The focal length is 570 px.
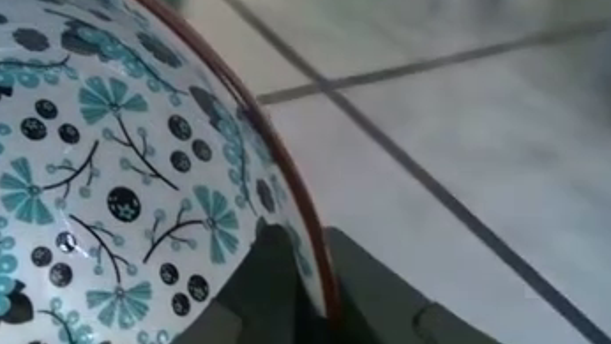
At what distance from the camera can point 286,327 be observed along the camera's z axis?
68mm

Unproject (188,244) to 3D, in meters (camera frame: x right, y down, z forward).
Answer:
(-0.030, 0.018, 0.144)

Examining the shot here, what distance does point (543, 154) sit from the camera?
2470 millimetres

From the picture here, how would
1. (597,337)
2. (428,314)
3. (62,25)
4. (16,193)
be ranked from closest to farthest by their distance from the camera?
(428,314) → (62,25) → (16,193) → (597,337)

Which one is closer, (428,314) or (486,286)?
(428,314)

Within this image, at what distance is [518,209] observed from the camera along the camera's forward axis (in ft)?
7.078

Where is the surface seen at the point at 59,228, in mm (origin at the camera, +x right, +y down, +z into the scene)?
(-70, 16, 155)

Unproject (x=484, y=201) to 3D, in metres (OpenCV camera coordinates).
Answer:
(0.640, 0.108, 2.159)

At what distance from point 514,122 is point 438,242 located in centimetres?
95.8

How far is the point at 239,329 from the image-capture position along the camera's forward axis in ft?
0.213

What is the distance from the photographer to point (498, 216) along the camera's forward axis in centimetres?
210.9

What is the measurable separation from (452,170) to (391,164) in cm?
24.0

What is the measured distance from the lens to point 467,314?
1.719 metres

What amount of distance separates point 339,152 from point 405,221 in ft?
1.335

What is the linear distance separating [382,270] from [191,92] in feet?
0.199

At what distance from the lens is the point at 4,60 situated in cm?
13.4

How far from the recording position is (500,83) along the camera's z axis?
2.904 m

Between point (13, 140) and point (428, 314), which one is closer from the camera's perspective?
point (428, 314)

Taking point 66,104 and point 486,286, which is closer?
point 66,104

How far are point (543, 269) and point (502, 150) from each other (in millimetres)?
654

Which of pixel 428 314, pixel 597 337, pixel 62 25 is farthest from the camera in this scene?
pixel 597 337

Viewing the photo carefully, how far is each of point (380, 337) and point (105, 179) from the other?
4.12 inches

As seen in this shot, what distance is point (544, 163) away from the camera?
242.4cm
